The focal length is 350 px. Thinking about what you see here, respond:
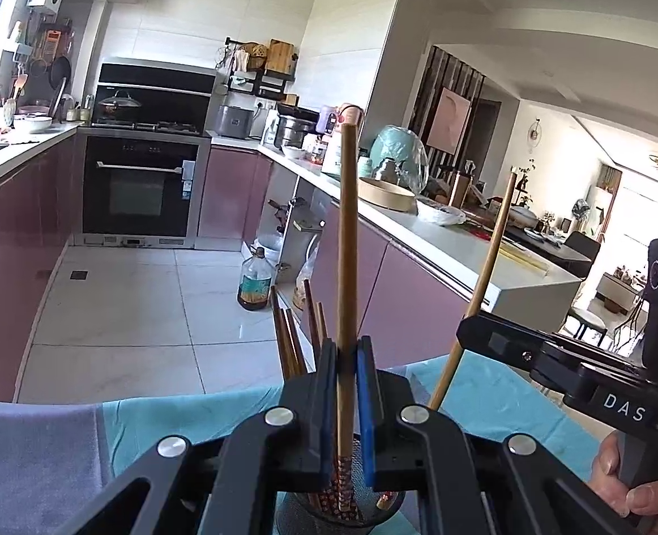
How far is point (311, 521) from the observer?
0.588 ft

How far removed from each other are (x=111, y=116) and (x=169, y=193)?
625 millimetres

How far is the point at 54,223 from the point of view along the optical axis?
1.381 meters

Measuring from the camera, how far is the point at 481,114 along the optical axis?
11.697 feet

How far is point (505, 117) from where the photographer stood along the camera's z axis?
12.111ft

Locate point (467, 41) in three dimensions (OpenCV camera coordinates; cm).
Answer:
(119.4, -197.3, 240.9)

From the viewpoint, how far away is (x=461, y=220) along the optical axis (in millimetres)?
1045

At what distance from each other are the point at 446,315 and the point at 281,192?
1.263m

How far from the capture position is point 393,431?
0.236 feet

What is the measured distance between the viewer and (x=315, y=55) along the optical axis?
2.093 meters

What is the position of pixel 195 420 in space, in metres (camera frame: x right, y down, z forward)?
(-0.133, 0.151, 0.303)

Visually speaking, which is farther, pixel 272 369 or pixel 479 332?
pixel 272 369

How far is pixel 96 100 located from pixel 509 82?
427.5cm

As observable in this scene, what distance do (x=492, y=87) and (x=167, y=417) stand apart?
447.0 centimetres

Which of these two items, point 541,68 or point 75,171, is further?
point 541,68

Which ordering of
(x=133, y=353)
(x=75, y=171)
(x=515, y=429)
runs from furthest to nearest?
(x=75, y=171), (x=133, y=353), (x=515, y=429)

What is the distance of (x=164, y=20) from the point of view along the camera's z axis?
5.824 ft
